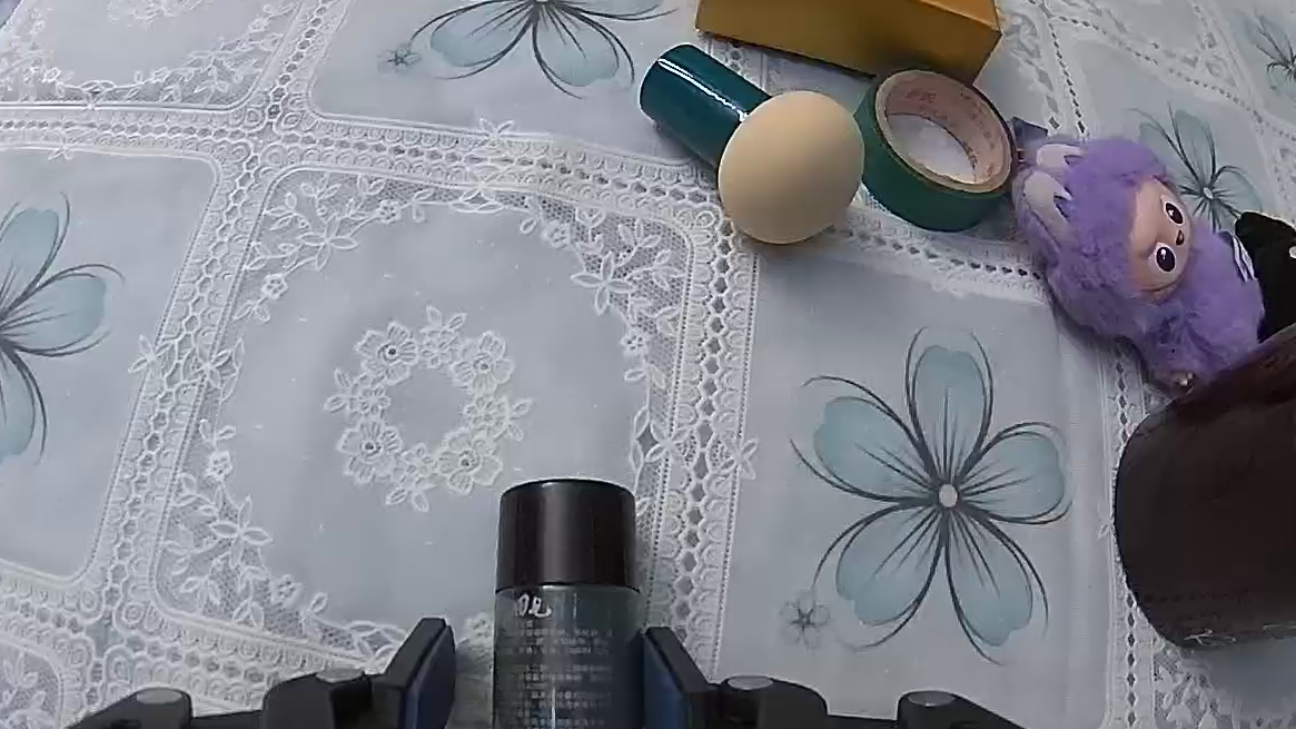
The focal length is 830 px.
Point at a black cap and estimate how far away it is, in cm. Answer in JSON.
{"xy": [562, 534], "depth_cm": 14.8}
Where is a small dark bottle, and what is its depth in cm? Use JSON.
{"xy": [567, 604], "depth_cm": 14.2}
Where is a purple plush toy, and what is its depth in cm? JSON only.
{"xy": [1118, 247], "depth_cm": 17.3}
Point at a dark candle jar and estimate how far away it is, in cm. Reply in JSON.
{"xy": [1266, 523], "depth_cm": 12.9}
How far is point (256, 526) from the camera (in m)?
0.172
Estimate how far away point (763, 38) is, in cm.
21.5
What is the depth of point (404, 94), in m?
0.209
